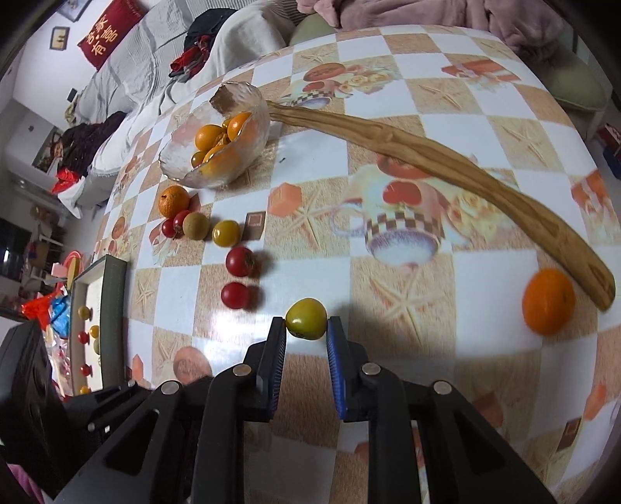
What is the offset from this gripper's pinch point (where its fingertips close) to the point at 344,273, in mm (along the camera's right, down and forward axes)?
(24, -31, 20)

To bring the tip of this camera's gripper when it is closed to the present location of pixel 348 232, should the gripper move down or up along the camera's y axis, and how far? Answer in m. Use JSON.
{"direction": "up", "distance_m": 0.058}

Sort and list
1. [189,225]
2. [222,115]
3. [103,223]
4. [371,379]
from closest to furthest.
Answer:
[371,379] < [189,225] < [222,115] < [103,223]

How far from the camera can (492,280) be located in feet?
0.365

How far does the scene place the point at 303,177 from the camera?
0.182 metres

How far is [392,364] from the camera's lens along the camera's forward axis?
0.123 metres

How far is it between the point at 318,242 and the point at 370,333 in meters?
0.069

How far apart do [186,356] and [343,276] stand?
0.151 m

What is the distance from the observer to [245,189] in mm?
204

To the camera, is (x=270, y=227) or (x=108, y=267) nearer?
(x=270, y=227)

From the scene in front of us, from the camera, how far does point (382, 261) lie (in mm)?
142

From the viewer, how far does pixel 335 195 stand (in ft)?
0.547

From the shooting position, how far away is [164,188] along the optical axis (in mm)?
270

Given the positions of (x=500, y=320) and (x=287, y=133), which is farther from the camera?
(x=287, y=133)

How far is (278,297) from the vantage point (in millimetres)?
162

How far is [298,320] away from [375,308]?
0.049m

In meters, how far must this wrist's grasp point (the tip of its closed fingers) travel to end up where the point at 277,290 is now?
0.044

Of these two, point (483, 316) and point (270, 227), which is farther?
point (270, 227)

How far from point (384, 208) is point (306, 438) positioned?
0.162 m

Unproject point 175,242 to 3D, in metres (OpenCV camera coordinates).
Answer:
(-0.137, -0.023, 0.226)

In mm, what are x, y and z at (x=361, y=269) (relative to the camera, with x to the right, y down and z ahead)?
(35, 3, 145)

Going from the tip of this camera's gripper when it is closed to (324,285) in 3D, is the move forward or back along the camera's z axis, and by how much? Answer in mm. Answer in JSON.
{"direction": "forward", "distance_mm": 23}

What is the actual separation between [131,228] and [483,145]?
430 millimetres

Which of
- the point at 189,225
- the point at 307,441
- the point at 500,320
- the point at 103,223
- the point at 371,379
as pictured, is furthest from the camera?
the point at 103,223

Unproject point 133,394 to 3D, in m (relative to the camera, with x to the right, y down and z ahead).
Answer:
(-0.127, 0.097, 0.123)

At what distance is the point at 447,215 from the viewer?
132mm

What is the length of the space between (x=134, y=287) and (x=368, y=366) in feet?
0.949
